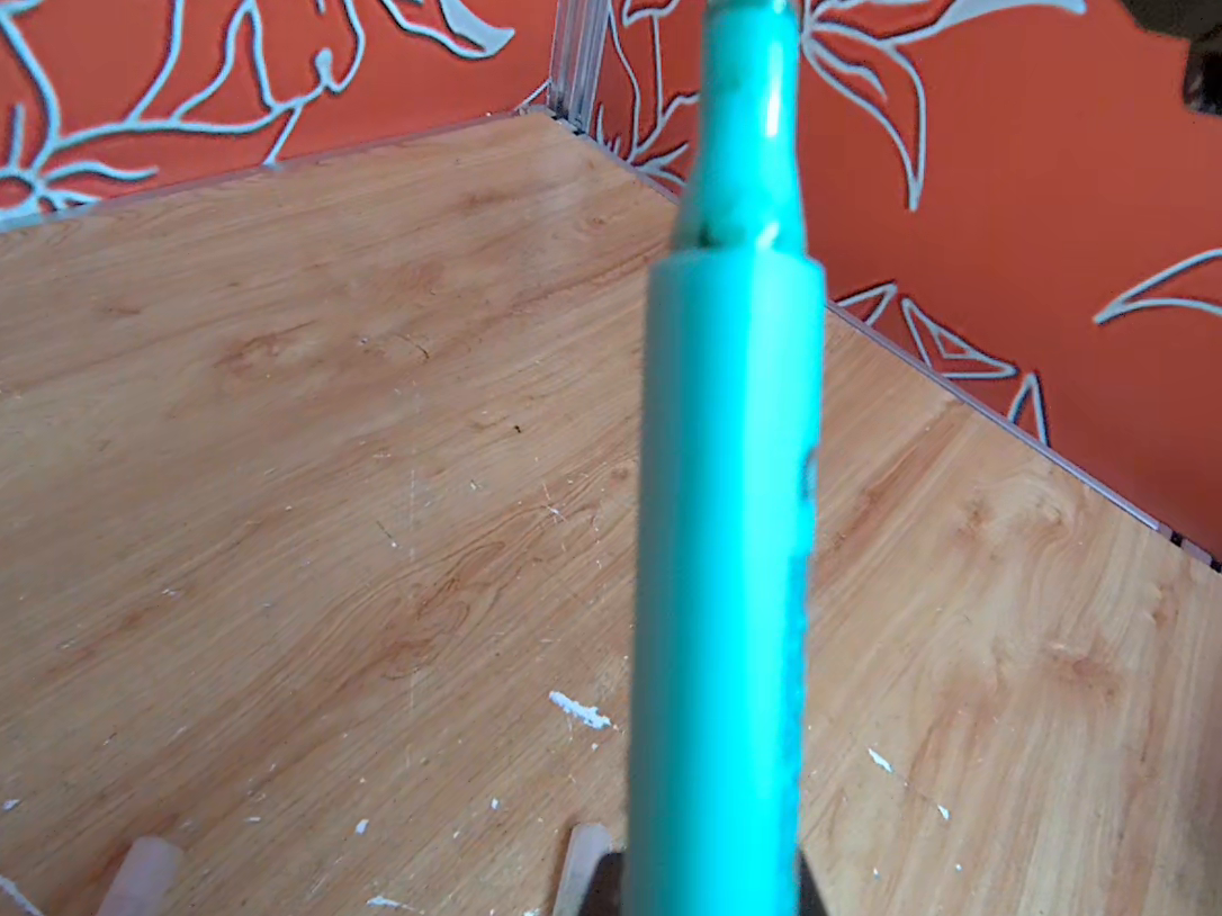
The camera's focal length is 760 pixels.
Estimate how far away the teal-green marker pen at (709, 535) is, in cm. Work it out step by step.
Physical size ≈ 1.4 cm
Opposite edges: (639, 532), (812, 540)
Size in pixels = √((812 - 639)² + (540 - 532)²) = 173 px
Depth = focal length · physical size / size in pixels = 760 · 1.4 / 173 = 6.2 cm
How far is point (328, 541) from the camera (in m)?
0.349
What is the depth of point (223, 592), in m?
0.319
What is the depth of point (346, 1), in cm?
54.3
